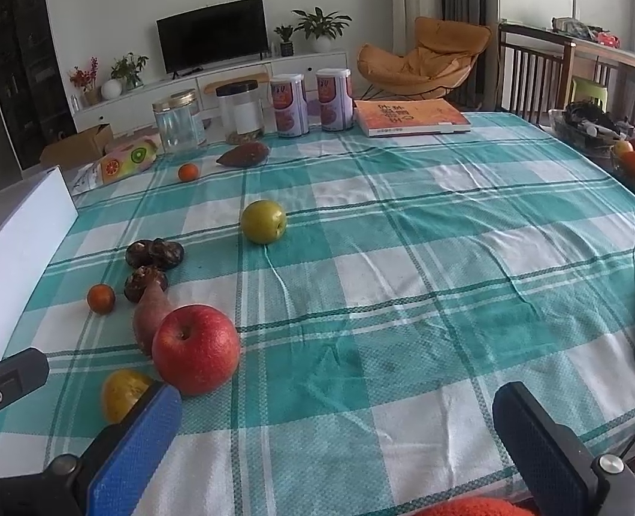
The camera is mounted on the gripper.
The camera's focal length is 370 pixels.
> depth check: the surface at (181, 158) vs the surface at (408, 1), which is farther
surface at (408, 1)
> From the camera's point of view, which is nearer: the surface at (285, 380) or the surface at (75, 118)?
surface at (285, 380)
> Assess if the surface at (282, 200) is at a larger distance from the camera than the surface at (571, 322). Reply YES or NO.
YES
